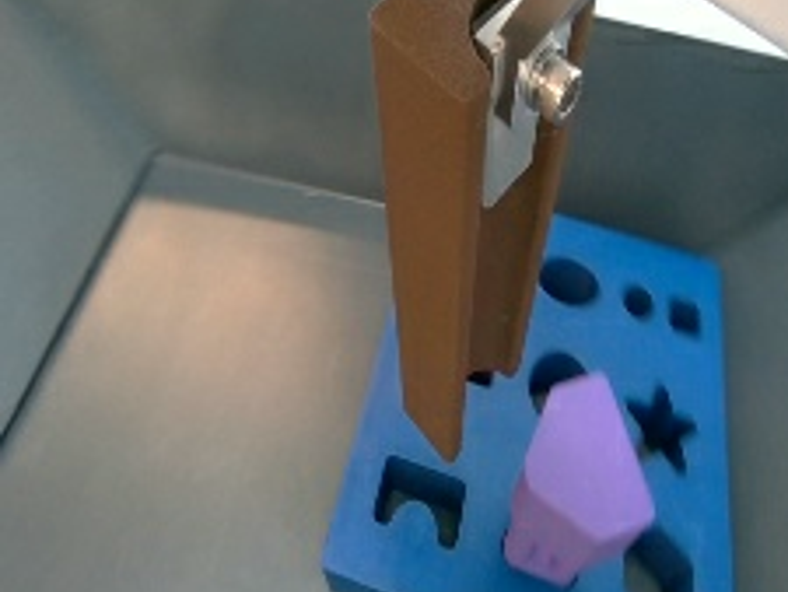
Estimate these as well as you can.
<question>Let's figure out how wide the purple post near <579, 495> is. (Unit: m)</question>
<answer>About 0.056 m across.</answer>
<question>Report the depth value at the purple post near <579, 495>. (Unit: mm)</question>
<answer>It's about 229 mm away.</answer>
